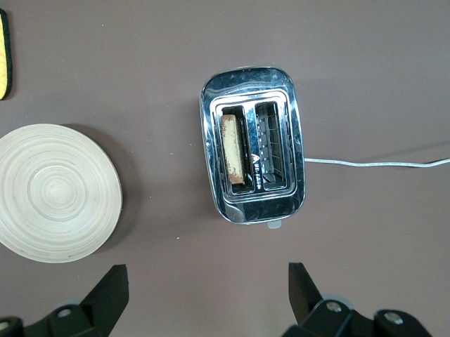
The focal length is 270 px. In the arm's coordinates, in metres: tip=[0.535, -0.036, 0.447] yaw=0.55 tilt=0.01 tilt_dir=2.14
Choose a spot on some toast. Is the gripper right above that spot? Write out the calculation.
Toast: pixel (232, 149)
Going straight down, the gripper lands at: (218, 188)
Gap right in the image ≈ 0.023 m
Gap up in the image ≈ 0.062 m
Image right, in the arm's axes = (cos(yaw), sin(yaw)) = (cos(0.55), sin(0.55)) = (0.853, 0.523)
Image up, in the arm's axes = (-sin(yaw), cos(yaw)) = (-0.523, 0.853)
Move = gap right × image right + gap up × image up = 0.023 × (0.853, 0.523) + 0.062 × (-0.523, 0.853) = (-0.013, 0.065) m
New position = tip + move = (0.535, -0.036) + (-0.013, 0.065) = (0.522, 0.029) m
Distance to move = √((-0.013)² + 0.065²) = 0.066 m
Lined up (within 0.02 m)? 0.066 ≥ 0.02, so no
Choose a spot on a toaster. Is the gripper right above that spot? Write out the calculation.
Toaster: pixel (295, 161)
Going straight down, the gripper lands at: (218, 188)
Gap right in the image ≈ 0.125 m
Gap up in the image ≈ 0.041 m
Image right, in the arm's axes = (cos(yaw), sin(yaw)) = (cos(0.55), sin(0.55)) = (0.853, 0.523)
Image up, in the arm's axes = (-sin(yaw), cos(yaw)) = (-0.523, 0.853)
Move = gap right × image right + gap up × image up = 0.125 × (0.853, 0.523) + 0.041 × (-0.523, 0.853) = (0.085, 0.100) m
New position = tip + move = (0.535, -0.036) + (0.085, 0.100) = (0.620, 0.064) m
Distance to move = √(0.085² + 0.100²) = 0.131 m
Lined up (within 0.02 m)? 0.131 ≥ 0.02, so no
